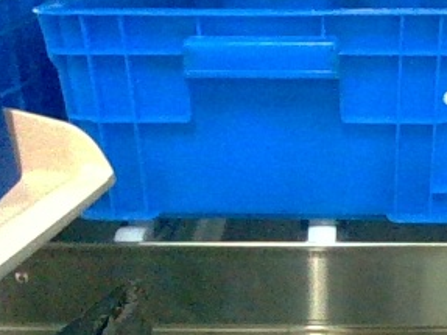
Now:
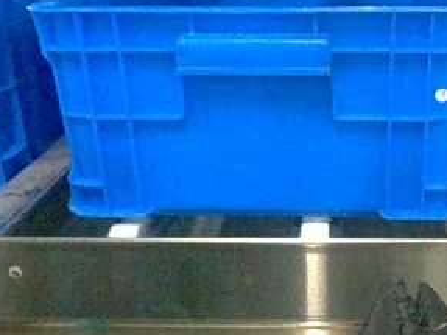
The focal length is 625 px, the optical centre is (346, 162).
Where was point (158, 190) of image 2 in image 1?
[164, 194]
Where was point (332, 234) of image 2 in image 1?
[339, 238]
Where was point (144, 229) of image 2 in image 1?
[149, 233]
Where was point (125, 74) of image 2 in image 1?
[131, 76]
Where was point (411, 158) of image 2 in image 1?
[419, 161]
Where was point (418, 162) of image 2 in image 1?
[425, 165]
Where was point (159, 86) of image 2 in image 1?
[166, 89]
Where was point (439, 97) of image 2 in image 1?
out of view
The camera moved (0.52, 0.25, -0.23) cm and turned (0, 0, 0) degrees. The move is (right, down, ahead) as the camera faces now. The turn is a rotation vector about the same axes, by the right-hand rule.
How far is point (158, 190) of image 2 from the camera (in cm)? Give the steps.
In image 1: (164, 194)
Lens distortion: small
Corrected for the turn = (164, 194) rotated by (0, 0, 0) degrees = (164, 194)
Shift in x = 164 - 158 = 6 px, too small to triangulate
Estimated depth ~ 48.0 cm
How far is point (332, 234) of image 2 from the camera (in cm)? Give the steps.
In image 1: (339, 238)
Lens distortion: small
Corrected for the turn = (339, 238) rotated by (0, 0, 0) degrees = (339, 238)
Shift in x = 339 - 332 = 7 px, too small to triangulate
Estimated depth ~ 50.4 cm
